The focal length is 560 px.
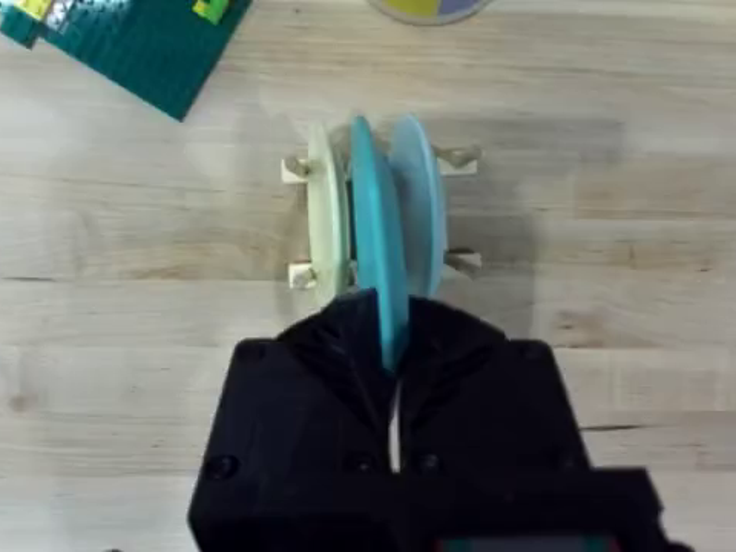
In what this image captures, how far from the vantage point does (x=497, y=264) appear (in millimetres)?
383

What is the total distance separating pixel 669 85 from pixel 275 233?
0.286m

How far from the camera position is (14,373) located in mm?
385

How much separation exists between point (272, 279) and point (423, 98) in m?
0.158

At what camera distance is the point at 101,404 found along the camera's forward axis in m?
0.388

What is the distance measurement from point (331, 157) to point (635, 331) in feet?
0.850

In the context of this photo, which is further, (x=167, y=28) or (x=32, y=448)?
(x=32, y=448)

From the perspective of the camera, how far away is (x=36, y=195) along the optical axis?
373mm

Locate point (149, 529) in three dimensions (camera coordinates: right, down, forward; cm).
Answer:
(-15.1, 17.7, 39.8)

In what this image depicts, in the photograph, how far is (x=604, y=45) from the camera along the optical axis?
36.9 centimetres

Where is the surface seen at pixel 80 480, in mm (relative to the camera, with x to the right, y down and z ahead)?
(-196, 140, 393)

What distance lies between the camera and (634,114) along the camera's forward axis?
0.374 meters

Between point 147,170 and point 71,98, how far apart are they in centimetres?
6.6

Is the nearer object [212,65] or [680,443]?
[212,65]

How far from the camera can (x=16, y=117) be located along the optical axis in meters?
0.368

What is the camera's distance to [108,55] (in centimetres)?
36.2

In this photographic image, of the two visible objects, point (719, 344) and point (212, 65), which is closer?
point (212, 65)

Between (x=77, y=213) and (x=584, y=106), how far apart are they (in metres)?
0.345

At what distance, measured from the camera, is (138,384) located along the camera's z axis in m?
0.387

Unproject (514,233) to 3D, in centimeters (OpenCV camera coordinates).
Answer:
(10.0, -2.9, 38.1)

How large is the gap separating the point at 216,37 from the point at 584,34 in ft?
0.796
